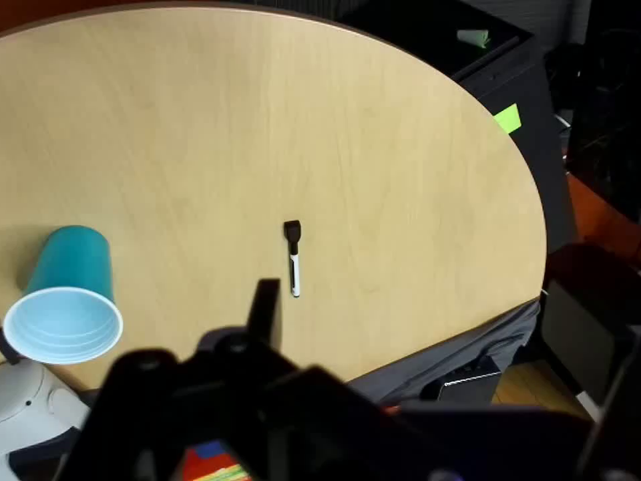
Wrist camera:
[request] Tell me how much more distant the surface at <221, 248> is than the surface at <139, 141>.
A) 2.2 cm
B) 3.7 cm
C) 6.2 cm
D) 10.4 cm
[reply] D) 10.4 cm
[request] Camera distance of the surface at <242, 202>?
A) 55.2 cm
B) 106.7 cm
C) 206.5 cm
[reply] A) 55.2 cm
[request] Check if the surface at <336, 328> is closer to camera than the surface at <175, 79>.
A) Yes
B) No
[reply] B) No
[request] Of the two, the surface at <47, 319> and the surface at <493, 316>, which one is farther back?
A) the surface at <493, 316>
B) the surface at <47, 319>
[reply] A) the surface at <493, 316>
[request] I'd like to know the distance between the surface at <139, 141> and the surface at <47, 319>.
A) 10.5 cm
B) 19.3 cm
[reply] B) 19.3 cm
